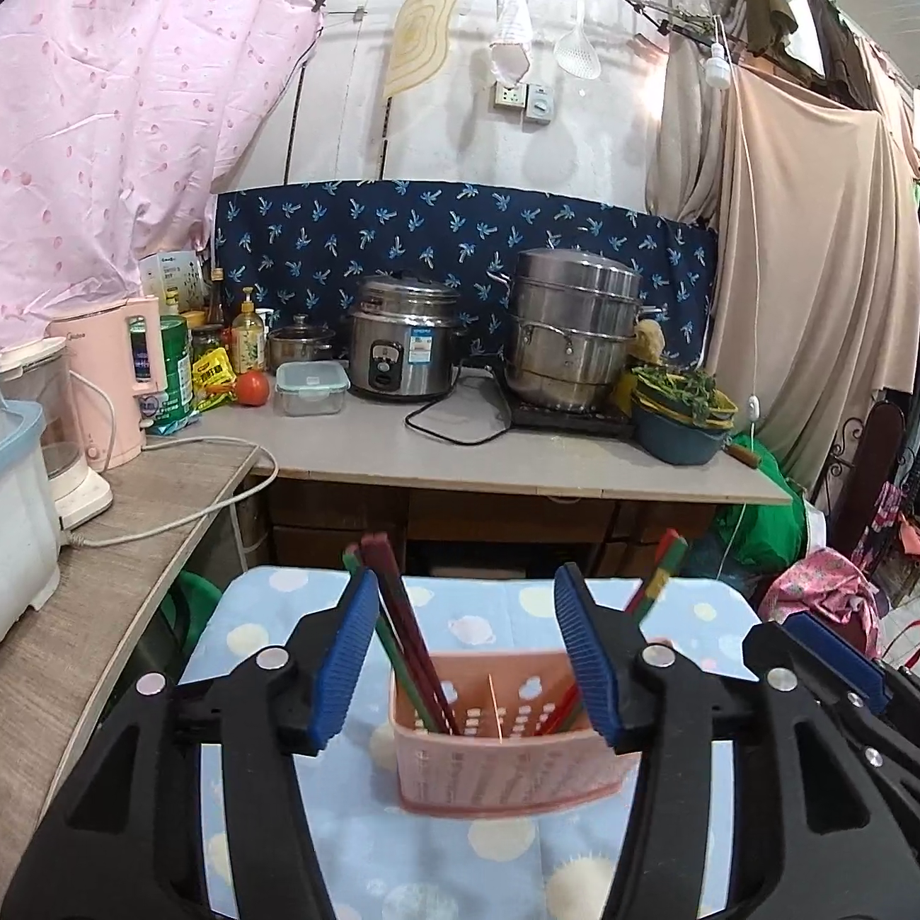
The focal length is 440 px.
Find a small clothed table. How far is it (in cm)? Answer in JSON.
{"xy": [279, 623], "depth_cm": 41.6}
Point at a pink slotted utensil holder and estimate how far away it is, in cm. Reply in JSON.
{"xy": [506, 744], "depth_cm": 19.3}
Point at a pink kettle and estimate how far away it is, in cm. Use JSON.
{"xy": [110, 383], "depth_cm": 47.2}
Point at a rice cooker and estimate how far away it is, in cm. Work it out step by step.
Pixel: (403, 347)
Opposite edges: (400, 400), (410, 280)
Apparent span = √((410 - 400)² + (400 - 280)²) = 120 px
Real span ≈ 25.7 cm
Depth = focal length × real span / apparent span = 440 × 25.7 / 120 = 94.2 cm
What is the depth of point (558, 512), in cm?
84.3
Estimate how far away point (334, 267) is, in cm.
106.1
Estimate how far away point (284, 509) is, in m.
0.806
